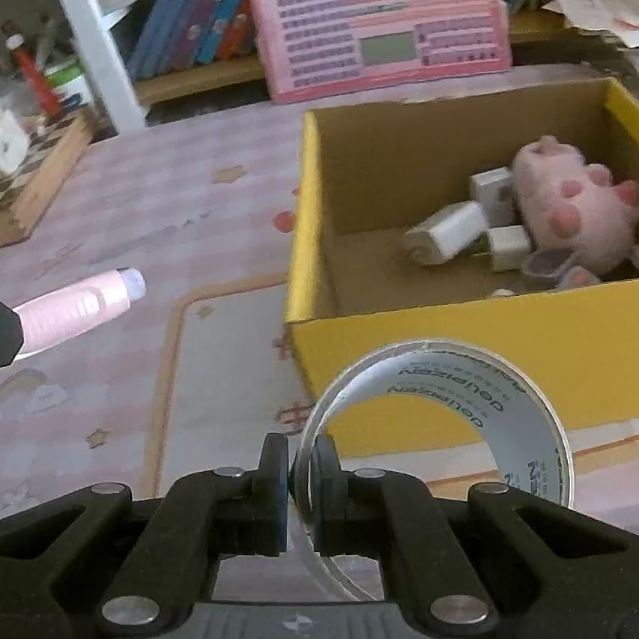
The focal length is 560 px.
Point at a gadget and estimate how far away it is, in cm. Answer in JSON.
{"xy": [81, 303], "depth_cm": 15.6}
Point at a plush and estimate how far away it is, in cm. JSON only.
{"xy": [575, 210], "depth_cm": 31.9}
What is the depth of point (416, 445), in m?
0.301
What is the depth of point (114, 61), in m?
0.670
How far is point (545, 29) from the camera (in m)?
0.618
